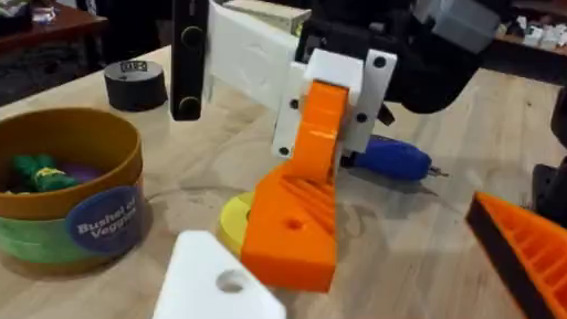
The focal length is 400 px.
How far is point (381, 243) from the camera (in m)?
0.408
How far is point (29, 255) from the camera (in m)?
0.310
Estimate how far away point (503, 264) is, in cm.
17.4
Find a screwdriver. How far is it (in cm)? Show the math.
Position in the image: (391, 156)
Edges: (396, 179), (406, 142)
Apparent span = sqrt((406 - 396)^2 + (179 - 142)^2) = 38 px
Real span ≈ 4.6 cm
Depth = focal length * real span / apparent span = 400 * 4.6 / 38 = 48.4 cm
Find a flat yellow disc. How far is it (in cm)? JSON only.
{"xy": [231, 216], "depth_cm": 40.0}
